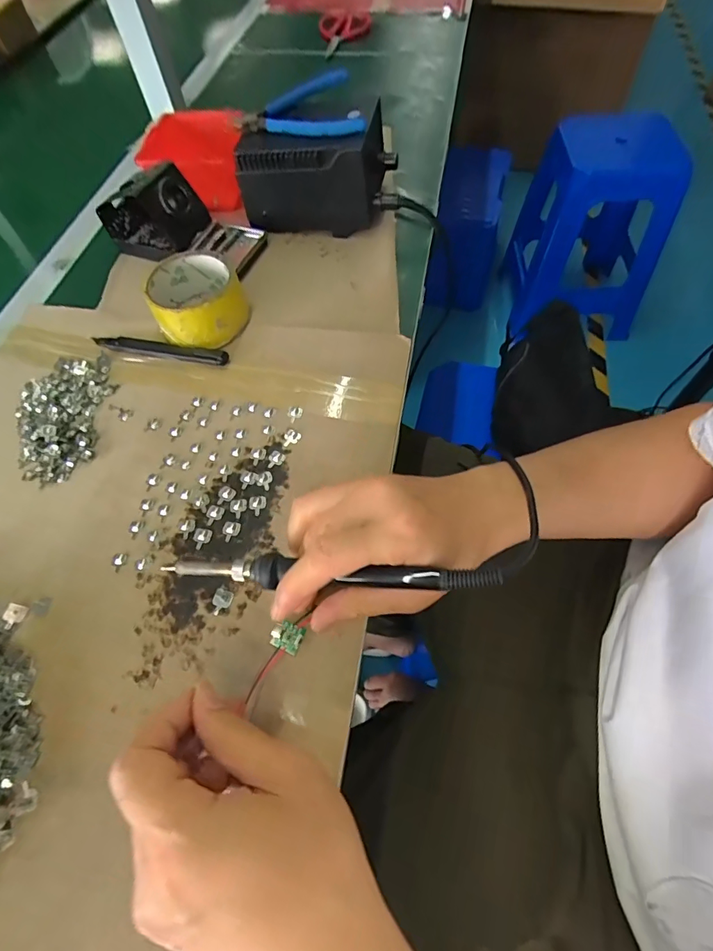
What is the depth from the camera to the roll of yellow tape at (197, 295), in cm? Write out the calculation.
Edge pixels: (145, 300), (248, 300)
Physical span parallel to the image plane: about 9.7 cm
Span in the image = 248 - 145 = 103 px
Focal length: about 450 px
Distance from the camera = focal length * physical span / span in the image = 450 * 9.7 / 103 = 42.4 cm
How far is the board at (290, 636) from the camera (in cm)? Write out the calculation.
Edge pixels: (270, 633), (306, 633)
Physical span parallel to the image plane: about 2.3 cm
Span in the image = 306 - 270 = 36 px
Distance from the camera = focal length * physical span / span in the image = 450 * 2.3 / 36 = 28.8 cm
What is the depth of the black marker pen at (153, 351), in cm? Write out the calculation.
Edge pixels: (94, 341), (229, 360)
Physical span parallel to the image plane: about 12.8 cm
Span in the image = sqrt((229 - 94)^2 + (360 - 341)^2) = 136 px
Distance from the camera = focal length * physical span / span in the image = 450 * 12.8 / 136 = 42.4 cm
